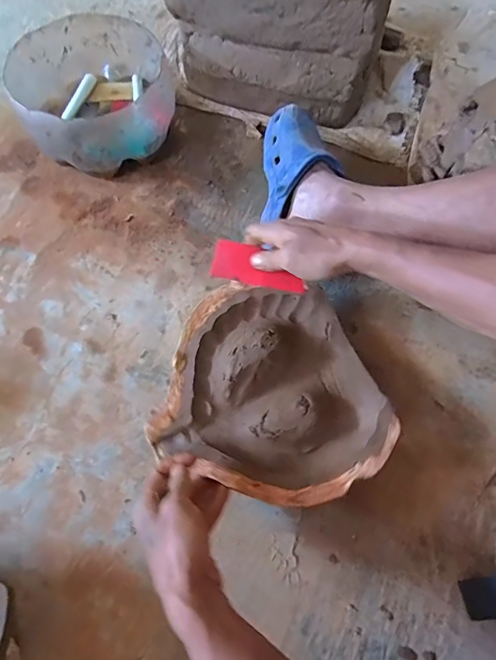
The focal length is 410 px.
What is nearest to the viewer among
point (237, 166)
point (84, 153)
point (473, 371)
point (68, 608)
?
point (68, 608)

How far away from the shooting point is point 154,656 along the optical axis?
427 millimetres

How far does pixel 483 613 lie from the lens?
422 mm

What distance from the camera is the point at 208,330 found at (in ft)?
1.693

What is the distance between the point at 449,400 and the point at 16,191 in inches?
28.65

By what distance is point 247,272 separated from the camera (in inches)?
18.83

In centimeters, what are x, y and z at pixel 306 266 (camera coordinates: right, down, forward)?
(6.1, -6.6, 42.4)

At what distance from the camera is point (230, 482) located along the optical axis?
17.58 inches

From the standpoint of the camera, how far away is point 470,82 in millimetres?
764

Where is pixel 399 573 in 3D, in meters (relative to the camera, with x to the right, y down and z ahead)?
(0.173, 0.277, 0.458)

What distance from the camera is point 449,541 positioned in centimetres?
46.9

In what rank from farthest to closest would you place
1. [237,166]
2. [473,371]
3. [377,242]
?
[237,166] → [473,371] → [377,242]

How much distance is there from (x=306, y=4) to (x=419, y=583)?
725 mm

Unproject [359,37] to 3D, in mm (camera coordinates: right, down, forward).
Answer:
(153, -399, 566)

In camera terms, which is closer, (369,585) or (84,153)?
(369,585)

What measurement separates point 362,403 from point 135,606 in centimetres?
34.0

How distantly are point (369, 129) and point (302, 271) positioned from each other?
0.450 m

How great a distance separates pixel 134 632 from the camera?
0.437 m

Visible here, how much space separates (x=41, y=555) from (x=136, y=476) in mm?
130

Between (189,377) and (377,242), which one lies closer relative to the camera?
(377,242)

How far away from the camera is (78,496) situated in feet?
1.602

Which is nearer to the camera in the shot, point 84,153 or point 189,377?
point 189,377

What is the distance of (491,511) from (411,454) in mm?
113
